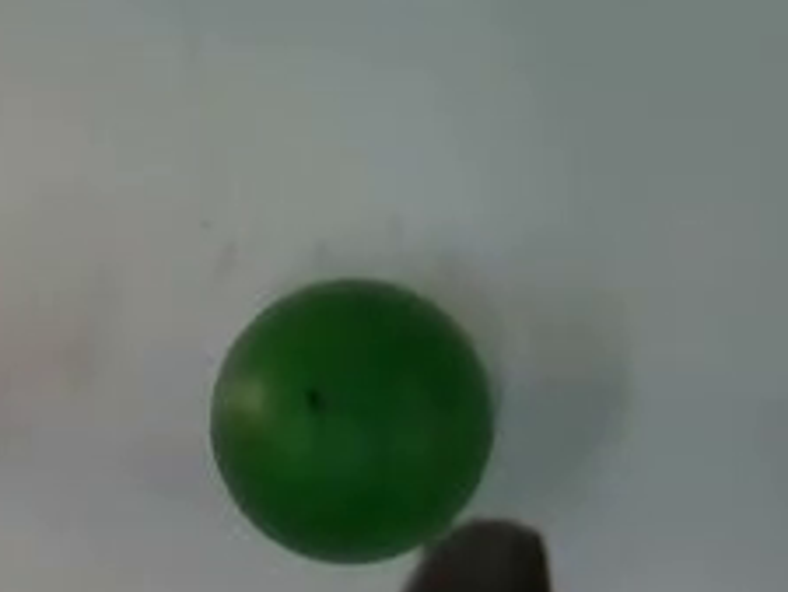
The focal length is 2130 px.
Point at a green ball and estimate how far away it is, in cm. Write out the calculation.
Pixel: (355, 394)
Endpoints: (211, 422), (492, 422)
Apparent span = 492 − 211 = 281 px
True span ≈ 4.3 cm
Depth = focal length × true span / apparent span = 2130 × 4.3 / 281 = 32.6 cm
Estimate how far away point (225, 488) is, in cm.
35.5
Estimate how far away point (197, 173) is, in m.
0.37
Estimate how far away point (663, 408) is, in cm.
35.5
